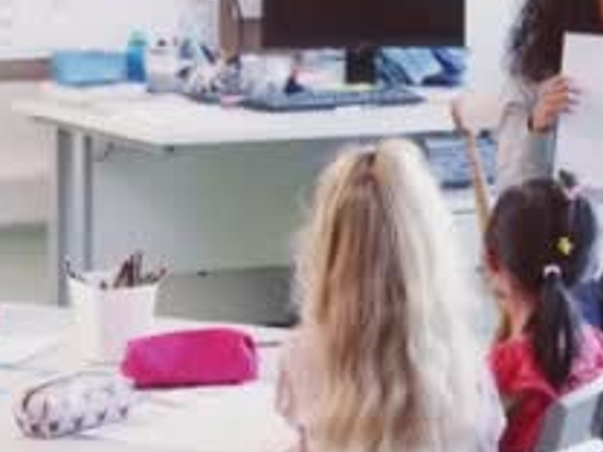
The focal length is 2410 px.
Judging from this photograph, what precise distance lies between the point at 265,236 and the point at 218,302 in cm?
27

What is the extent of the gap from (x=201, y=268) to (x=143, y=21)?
0.62 m

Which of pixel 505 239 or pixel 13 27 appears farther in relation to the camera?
pixel 13 27

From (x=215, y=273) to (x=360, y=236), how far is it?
3195 mm

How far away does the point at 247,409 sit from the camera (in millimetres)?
3270

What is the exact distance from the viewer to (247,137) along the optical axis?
5405 millimetres

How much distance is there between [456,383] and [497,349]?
1.19 ft

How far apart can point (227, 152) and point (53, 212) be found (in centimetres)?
46

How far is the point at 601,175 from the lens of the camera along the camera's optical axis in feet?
14.2

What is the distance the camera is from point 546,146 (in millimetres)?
4412

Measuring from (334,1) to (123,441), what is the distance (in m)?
2.99

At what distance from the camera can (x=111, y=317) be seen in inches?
139

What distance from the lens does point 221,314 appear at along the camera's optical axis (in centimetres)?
620

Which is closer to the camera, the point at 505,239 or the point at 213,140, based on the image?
the point at 505,239

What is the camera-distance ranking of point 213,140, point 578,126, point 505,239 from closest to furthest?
point 505,239
point 578,126
point 213,140

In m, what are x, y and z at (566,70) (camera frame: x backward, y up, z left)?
(-4.33, 0.28, -0.48)

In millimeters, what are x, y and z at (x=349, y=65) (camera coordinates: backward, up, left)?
(-5995, 400, -119)

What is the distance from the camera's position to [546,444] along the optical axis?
316 centimetres

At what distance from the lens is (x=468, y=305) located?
3.04 metres

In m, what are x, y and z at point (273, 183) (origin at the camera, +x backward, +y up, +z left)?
(-6.00, 0.10, 0.07)

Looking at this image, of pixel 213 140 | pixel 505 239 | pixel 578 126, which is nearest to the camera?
pixel 505 239

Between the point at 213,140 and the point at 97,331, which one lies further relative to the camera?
the point at 213,140

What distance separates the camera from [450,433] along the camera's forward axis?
2.96 m
